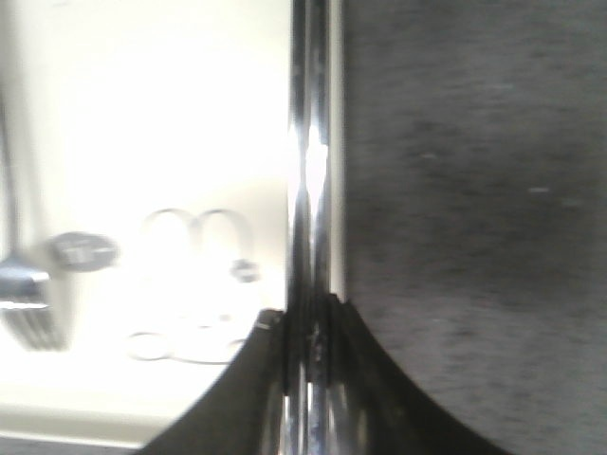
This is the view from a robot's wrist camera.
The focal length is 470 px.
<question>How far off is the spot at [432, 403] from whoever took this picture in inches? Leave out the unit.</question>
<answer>2.9</answer>
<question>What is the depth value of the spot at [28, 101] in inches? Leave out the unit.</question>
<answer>7.9</answer>
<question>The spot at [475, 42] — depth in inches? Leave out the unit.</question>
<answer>7.3</answer>
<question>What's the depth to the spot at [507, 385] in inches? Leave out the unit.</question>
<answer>8.0</answer>
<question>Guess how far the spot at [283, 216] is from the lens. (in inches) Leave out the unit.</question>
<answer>7.8</answer>
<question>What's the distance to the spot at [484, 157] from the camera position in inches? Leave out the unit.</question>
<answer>7.5</answer>
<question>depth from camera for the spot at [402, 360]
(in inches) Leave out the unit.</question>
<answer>8.1</answer>
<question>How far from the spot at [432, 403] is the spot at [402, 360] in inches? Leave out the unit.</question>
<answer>5.4</answer>
